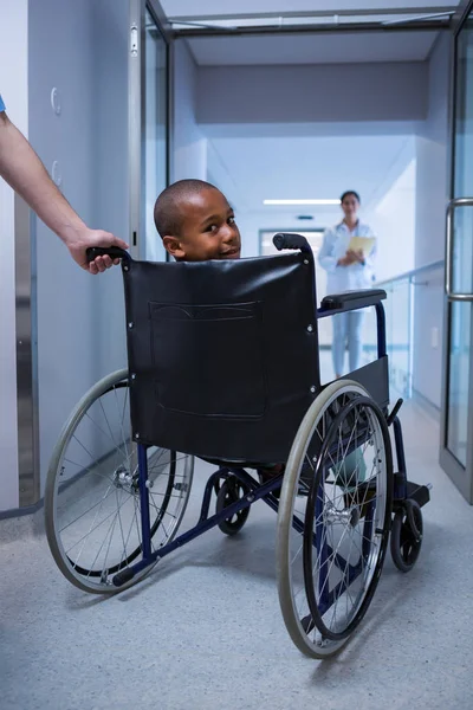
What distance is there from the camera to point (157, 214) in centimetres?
140

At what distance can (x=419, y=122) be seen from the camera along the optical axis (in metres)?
4.47

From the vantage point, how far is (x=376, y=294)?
4.63ft

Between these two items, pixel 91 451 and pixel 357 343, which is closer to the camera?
pixel 91 451

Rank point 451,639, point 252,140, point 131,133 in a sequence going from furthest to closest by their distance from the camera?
point 252,140 > point 131,133 > point 451,639

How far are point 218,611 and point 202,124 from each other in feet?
12.5

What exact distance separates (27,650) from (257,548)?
665mm

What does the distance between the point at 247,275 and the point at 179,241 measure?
292mm

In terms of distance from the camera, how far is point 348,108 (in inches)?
173

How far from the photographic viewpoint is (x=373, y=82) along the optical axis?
14.3 feet

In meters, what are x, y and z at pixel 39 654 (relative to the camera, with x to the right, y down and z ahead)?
(-0.34, 0.52, 1.17)

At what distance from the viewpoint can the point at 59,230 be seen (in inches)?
46.3

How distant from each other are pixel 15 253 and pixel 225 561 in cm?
91

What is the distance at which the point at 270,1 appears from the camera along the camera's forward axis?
280 centimetres

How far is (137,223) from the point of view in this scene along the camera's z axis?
2.12 metres

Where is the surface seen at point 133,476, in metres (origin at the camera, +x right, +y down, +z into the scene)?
(-0.23, 0.26, 1.47)

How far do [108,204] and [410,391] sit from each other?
10.1 ft

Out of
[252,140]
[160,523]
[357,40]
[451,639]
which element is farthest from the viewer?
[252,140]

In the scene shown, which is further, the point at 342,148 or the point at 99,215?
the point at 342,148

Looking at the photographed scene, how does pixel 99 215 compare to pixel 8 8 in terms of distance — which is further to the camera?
pixel 99 215

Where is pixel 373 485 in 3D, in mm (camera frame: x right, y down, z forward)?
(287, 274, 1422)

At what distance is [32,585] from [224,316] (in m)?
0.77

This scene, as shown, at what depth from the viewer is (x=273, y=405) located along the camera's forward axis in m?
1.17
